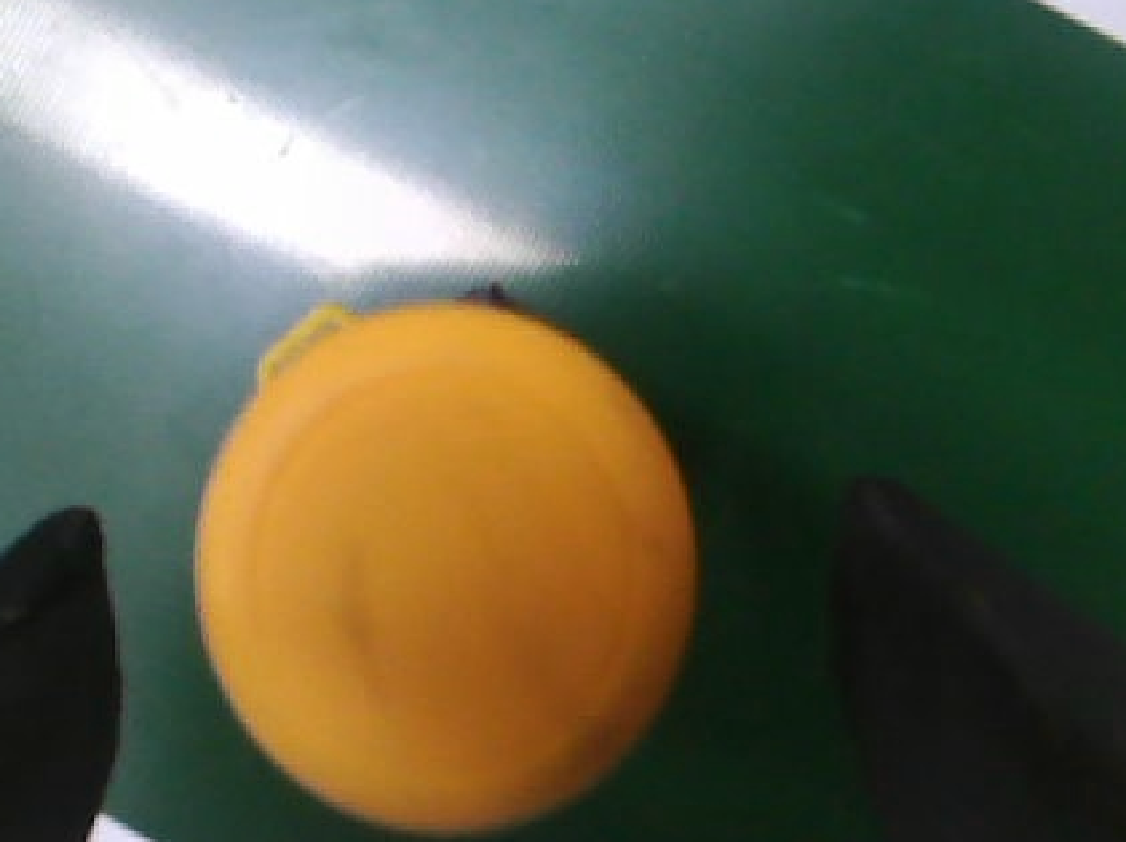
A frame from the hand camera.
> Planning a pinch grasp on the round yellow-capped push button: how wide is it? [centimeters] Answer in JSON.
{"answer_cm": 4.3}
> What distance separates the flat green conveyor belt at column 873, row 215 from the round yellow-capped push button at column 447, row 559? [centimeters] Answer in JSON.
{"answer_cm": 9.0}
